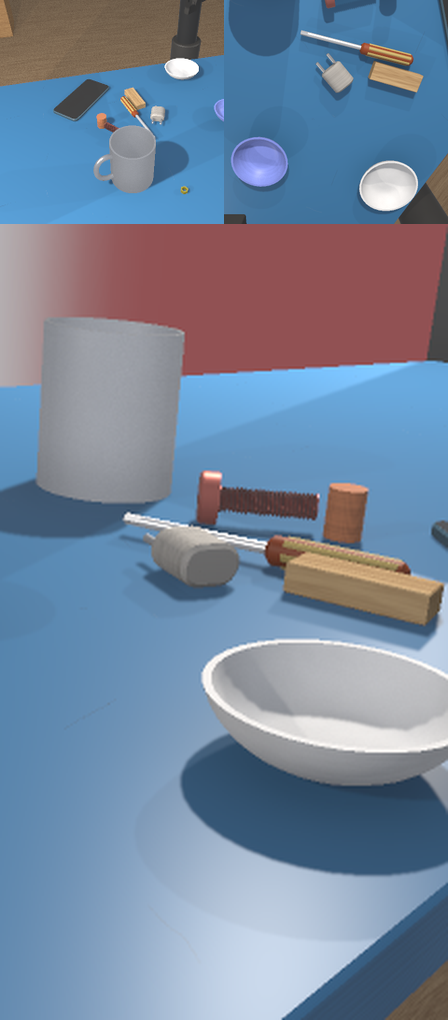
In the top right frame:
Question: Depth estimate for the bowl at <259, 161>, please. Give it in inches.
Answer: 15.9 in.

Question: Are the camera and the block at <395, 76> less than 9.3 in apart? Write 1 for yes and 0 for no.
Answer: 0

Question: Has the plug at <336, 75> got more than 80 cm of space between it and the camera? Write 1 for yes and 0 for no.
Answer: 0

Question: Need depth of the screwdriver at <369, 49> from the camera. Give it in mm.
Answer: 340 mm.

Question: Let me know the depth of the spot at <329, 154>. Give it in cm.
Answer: 41.2 cm.

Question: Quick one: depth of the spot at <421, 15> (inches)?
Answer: 13.6 in.

